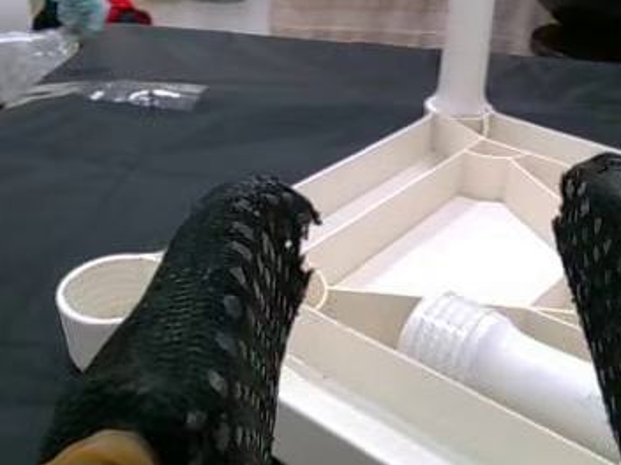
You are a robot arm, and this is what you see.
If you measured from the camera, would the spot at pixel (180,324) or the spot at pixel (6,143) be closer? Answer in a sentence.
The spot at pixel (180,324) is nearer.
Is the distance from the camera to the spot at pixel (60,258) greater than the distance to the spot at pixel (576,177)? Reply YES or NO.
YES
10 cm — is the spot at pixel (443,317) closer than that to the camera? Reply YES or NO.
NO
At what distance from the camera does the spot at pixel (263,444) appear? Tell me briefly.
7.6 cm.
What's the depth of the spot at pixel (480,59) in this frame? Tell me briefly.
Looks like 50.0 cm.
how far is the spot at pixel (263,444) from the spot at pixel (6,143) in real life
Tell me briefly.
About 50.4 cm apart.
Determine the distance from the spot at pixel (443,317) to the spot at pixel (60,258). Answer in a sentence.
It comes to 22.0 cm.
